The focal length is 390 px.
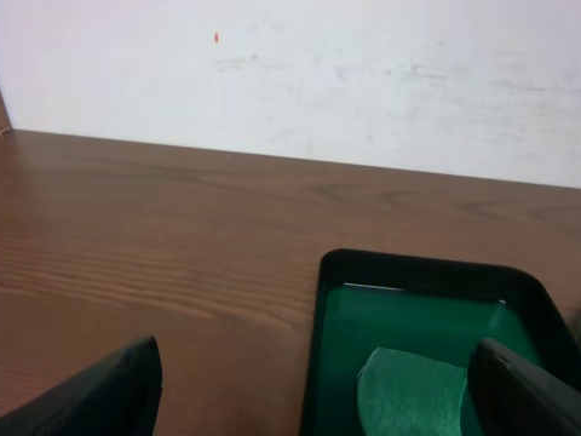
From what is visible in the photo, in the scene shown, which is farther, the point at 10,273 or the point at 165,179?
the point at 165,179

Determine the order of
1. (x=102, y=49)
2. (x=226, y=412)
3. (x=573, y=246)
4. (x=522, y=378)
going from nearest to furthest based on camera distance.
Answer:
(x=522, y=378), (x=226, y=412), (x=573, y=246), (x=102, y=49)

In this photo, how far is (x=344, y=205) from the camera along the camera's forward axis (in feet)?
1.617

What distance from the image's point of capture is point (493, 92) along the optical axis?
1.683 ft

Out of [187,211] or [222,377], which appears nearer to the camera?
[222,377]

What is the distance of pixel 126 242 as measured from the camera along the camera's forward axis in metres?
0.412

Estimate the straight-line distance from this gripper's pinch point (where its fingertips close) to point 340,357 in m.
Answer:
0.211

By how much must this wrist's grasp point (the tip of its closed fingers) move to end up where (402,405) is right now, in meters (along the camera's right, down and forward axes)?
(0.061, 0.077, 0.133)

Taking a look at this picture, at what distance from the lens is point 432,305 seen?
1.116 ft

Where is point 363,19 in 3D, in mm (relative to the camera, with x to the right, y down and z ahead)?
(94, -254, 497)

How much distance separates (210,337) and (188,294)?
54 mm

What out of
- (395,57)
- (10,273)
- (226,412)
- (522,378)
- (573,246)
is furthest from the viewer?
(395,57)

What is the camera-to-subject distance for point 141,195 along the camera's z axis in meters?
0.498

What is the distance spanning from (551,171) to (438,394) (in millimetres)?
469

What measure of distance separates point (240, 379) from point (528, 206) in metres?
0.442

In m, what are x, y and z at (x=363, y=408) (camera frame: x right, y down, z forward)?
(0.044, 0.113, 0.230)

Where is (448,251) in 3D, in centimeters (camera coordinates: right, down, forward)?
(17.1, 3.6, 41.5)

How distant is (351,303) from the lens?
341mm

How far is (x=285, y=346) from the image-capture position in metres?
0.303

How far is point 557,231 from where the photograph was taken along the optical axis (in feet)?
1.496

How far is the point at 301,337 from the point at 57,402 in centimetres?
26.0

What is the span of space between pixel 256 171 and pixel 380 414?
0.400 metres

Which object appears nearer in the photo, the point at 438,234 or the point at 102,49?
the point at 438,234

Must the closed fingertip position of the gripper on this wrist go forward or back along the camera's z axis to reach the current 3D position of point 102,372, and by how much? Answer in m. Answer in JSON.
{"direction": "back", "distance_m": 0.020}

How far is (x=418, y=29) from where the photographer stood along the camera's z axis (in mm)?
492

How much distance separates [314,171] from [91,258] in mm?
311

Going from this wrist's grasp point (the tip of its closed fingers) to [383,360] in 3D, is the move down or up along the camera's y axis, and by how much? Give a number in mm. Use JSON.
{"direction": "down", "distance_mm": 59}
